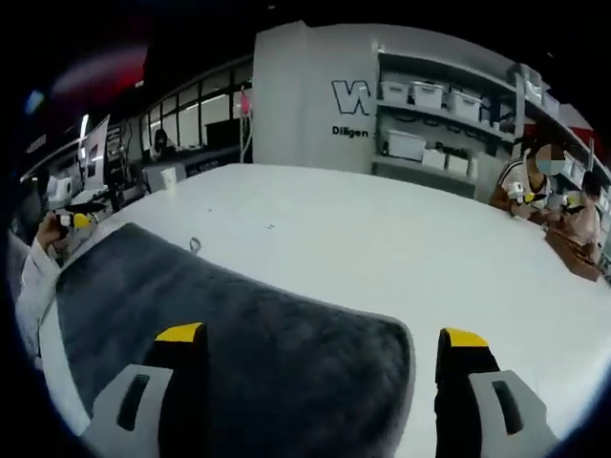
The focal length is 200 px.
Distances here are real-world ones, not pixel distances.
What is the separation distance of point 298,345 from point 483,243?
0.48 meters

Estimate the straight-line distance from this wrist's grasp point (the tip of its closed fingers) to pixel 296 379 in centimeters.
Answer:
8.3

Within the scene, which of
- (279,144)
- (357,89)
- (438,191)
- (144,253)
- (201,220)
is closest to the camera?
(144,253)

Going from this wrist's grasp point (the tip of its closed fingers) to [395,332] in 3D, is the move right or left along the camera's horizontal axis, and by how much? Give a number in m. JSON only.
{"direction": "right", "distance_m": 0.077}

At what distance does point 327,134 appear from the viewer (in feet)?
7.71

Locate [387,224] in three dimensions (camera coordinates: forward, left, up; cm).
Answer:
(43.1, -15.7, 2.9)

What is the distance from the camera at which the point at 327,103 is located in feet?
7.04

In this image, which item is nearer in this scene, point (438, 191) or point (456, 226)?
point (456, 226)

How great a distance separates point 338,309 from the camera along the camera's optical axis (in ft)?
0.75

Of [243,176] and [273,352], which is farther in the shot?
[243,176]

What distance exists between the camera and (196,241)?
1.132ft

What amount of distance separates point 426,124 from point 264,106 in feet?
6.88

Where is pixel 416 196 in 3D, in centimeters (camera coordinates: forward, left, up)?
(63.0, -34.7, 14.5)

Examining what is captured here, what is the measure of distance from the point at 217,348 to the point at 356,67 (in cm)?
278.8

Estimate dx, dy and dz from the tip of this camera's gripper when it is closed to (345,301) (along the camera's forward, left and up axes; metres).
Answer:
(0.115, -0.025, -0.025)

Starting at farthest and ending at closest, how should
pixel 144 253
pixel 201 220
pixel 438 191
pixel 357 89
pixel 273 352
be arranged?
pixel 357 89, pixel 438 191, pixel 201 220, pixel 144 253, pixel 273 352

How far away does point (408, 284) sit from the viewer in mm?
269

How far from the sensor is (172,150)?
7.419 feet

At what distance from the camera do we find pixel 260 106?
7.526ft

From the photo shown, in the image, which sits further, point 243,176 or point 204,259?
point 243,176

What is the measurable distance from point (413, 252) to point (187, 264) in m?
0.40

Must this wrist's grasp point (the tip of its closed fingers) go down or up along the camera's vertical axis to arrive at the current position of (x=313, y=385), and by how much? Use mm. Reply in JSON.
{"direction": "down", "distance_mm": 77}

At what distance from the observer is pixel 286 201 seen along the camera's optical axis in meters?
0.53

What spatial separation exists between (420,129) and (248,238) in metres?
2.42

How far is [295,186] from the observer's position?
0.66 metres

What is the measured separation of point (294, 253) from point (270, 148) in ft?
8.85

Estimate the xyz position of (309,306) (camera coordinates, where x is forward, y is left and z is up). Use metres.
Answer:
(0.231, 0.008, -0.082)
